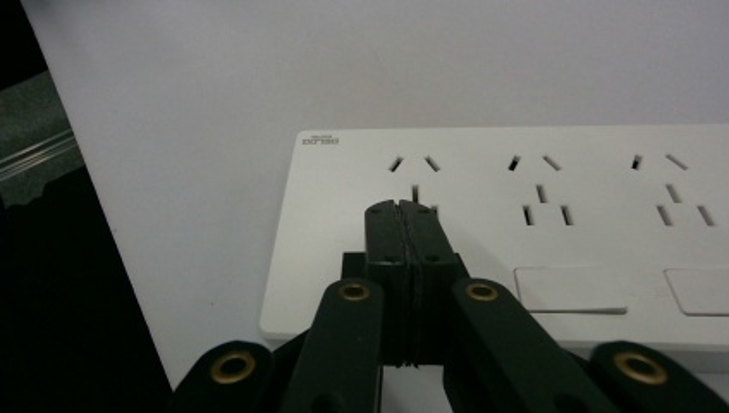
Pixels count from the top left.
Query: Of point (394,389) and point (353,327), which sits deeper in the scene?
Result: point (394,389)
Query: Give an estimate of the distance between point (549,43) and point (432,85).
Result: 3.1 in
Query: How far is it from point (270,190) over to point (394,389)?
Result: 3.9 in
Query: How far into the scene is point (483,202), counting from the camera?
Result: 5.1 in
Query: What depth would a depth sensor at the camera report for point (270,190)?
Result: 6.8 in
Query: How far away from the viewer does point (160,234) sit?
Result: 6.4 in
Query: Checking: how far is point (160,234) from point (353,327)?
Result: 5.3 in
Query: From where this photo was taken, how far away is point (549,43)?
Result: 8.6 in
